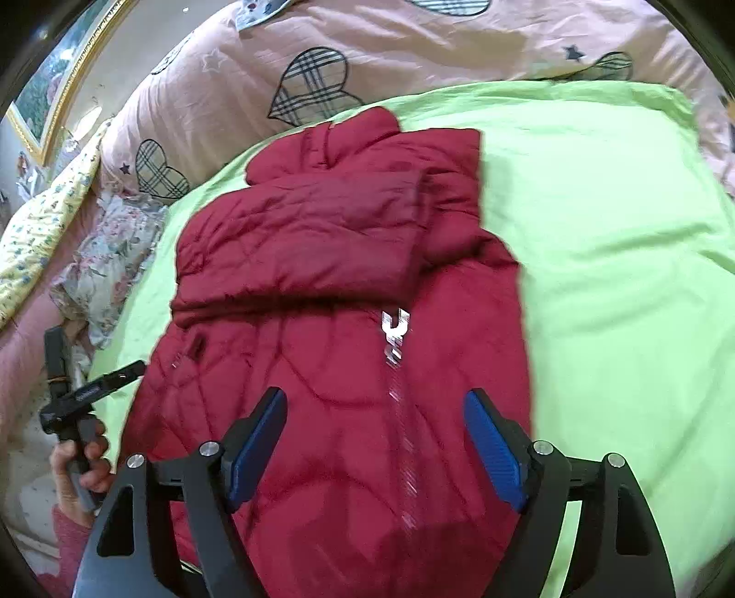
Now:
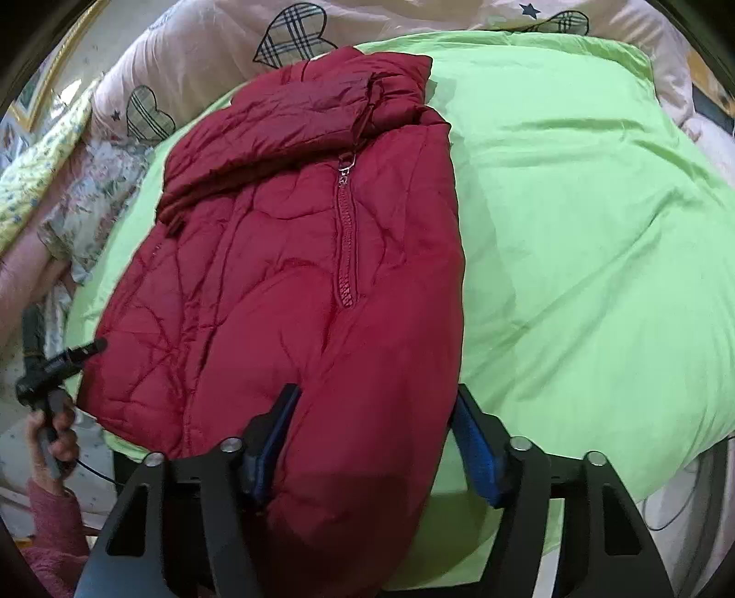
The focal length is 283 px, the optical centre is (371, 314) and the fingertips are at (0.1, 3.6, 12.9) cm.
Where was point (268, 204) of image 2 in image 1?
[301, 361]
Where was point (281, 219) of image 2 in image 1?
[320, 398]
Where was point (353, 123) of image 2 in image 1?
[404, 270]
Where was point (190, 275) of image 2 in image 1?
[219, 417]
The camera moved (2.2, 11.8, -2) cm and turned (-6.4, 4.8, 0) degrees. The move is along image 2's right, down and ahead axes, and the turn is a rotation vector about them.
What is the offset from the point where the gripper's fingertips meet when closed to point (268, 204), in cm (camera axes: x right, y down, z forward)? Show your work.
In image 1: (301, 361)
Lens distortion: too large to triangulate
Depth by eye ~ 24.4 cm
Right of the camera ~ -9.9 cm
Down from the camera ~ -10.6 cm
From the fingertips = (right, down, depth) - fingertips = (-9.9, -10.6, 24.4) - (0.1, 3.6, 12.9) = (-10.0, -14.2, 11.5) cm
Is that point where the fingertips would close? no
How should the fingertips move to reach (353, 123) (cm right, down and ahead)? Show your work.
In image 1: (404, 270)
Lens distortion: too large to triangulate
Depth by eye ~ 22.1 cm
Right of the camera ~ -1.7 cm
Down from the camera ~ -17.8 cm
From the fingertips = (right, down, depth) - fingertips = (-1.7, -17.8, 22.1) - (0.1, 3.6, 12.9) = (-1.8, -21.4, 9.2) cm
Is that point where the fingertips would close? no
